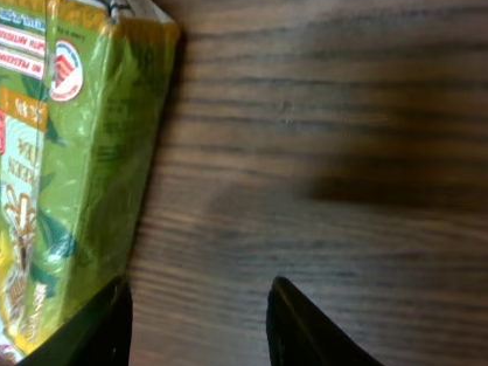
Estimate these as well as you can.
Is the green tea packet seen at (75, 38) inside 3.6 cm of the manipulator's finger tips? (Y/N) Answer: N
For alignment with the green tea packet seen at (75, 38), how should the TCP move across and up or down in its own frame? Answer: 2.9 cm to the left, 6.0 cm up
